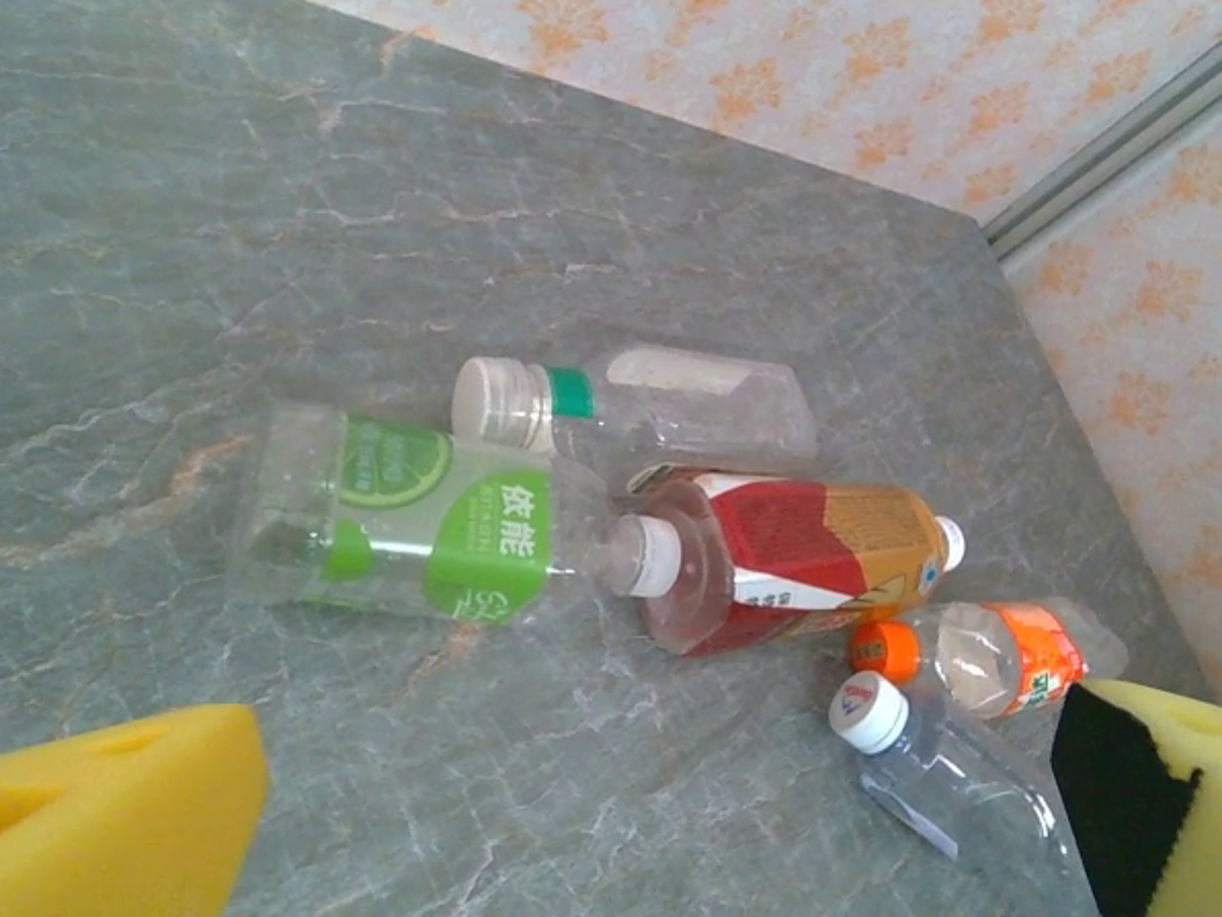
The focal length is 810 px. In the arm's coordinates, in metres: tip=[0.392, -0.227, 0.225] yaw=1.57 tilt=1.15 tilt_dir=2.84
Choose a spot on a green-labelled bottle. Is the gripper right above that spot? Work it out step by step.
Green-labelled bottle: pixel (413, 520)
Where the gripper would land: (273, 880)
Offset right in the image ≈ 0.006 m
Offset up in the image ≈ 0.096 m
Image right, in the arm's axes = (cos(yaw), sin(yaw)) = (cos(1.57), sin(1.57)) = (0.001, 1.000)
Image up, in the arm's axes = (-sin(yaw), cos(yaw)) = (-1.000, 0.001)
Move = offset right × image right + offset up × image up = 0.006 × (0.001, 1.000) + 0.096 × (-1.000, 0.001) = (-0.096, 0.006) m
Goal = tip + move = (0.392, -0.227) + (-0.096, 0.006) = (0.296, -0.221) m
Length of the move = √((-0.096)² + 0.006²) = 0.096 m
Lined up (within 0.02 m)? 0.096 ≥ 0.02, so no
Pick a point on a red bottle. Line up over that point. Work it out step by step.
Red bottle: pixel (790, 559)
Where the gripper would land: (273, 880)
Offset right in the image ≈ 0.153 m
Offset up in the image ≈ 0.115 m
Image right, in the arm's axes = (cos(yaw), sin(yaw)) = (cos(1.57), sin(1.57)) = (0.001, 1.000)
Image up, in the arm's axes = (-sin(yaw), cos(yaw)) = (-1.000, 0.001)
Move = offset right × image right + offset up × image up = 0.153 × (0.001, 1.000) + 0.115 × (-1.000, 0.001) = (-0.115, 0.153) m
Goal = tip + move = (0.392, -0.227) + (-0.115, 0.153) = (0.277, -0.074) m
Length of the move = √((-0.115)² + 0.153²) = 0.191 m
Already lined up (within 0.02 m)? 0.191 ≥ 0.02, so no
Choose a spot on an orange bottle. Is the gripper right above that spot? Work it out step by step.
Orange bottle: pixel (995, 655)
Where the gripper would land: (273, 880)
Offset right in the image ≈ 0.297 m
Offset up in the image ≈ 0.107 m
Image right, in the arm's axes = (cos(yaw), sin(yaw)) = (cos(1.57), sin(1.57)) = (0.001, 1.000)
Image up, in the arm's axes = (-sin(yaw), cos(yaw)) = (-1.000, 0.001)
Move = offset right × image right + offset up × image up = 0.297 × (0.001, 1.000) + 0.107 × (-1.000, 0.001) = (-0.107, 0.297) m
Goal = tip + move = (0.392, -0.227) + (-0.107, 0.297) = (0.285, 0.070) m
Length of the move = √((-0.107)² + 0.297²) = 0.316 m
Lined up (within 0.02 m)? 0.316 ≥ 0.02, so no
